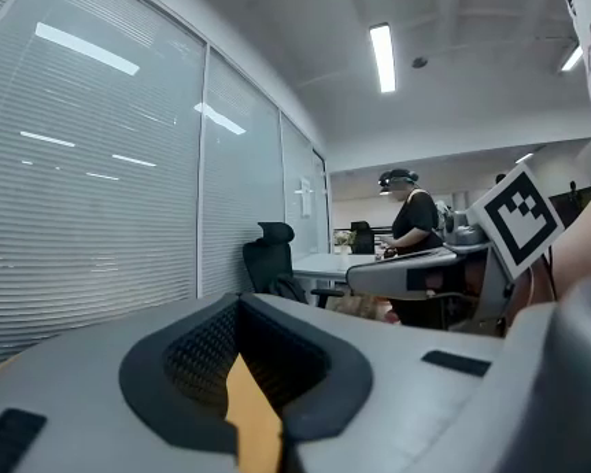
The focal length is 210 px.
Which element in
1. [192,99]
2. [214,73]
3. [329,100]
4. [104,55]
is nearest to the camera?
[104,55]

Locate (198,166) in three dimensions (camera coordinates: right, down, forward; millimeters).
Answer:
(-505, -364, 960)

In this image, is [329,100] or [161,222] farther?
[329,100]

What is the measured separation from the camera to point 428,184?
4.749m

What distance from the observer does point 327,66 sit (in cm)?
259.1

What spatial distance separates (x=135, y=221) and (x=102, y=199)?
0.530 ft

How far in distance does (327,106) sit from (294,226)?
268.1 cm

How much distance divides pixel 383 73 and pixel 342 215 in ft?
10.647

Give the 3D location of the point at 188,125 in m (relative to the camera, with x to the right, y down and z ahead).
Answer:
(-0.544, -0.580, 0.879)

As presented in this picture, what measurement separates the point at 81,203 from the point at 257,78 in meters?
1.851

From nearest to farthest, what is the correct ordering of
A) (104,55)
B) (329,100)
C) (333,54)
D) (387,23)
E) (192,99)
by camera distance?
(104,55) → (192,99) → (387,23) → (333,54) → (329,100)

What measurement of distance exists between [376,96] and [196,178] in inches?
145.50

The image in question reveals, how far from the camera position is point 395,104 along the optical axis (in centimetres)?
337.9

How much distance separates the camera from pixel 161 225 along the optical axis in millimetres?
779

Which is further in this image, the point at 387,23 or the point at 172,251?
the point at 387,23

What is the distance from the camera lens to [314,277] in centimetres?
173.2

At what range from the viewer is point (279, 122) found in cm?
195.9

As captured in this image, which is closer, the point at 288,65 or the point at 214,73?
the point at 214,73

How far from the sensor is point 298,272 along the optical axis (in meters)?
1.768

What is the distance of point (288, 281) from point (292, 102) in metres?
2.333

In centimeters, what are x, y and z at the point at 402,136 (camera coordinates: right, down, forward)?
(208.8, -175.0, 356.3)

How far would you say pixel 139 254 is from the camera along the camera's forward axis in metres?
0.689

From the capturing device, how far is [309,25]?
1.840m
